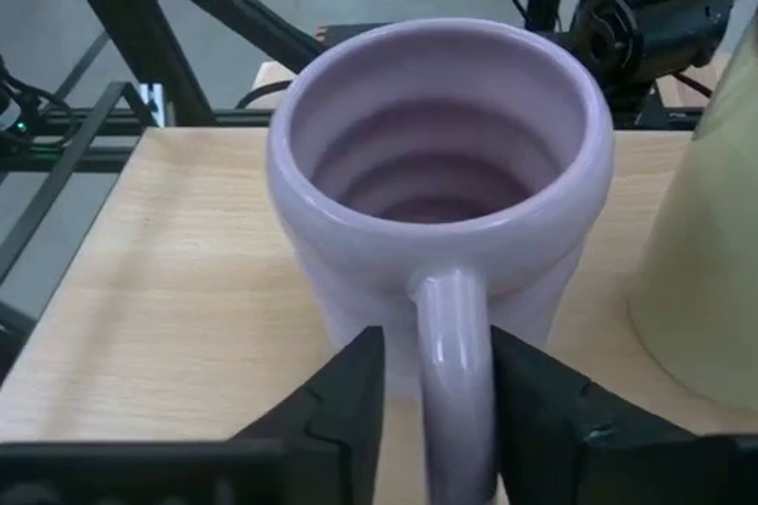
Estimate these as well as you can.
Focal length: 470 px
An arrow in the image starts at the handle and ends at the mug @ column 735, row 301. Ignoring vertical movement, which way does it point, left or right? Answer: right
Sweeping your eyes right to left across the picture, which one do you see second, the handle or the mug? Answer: the handle
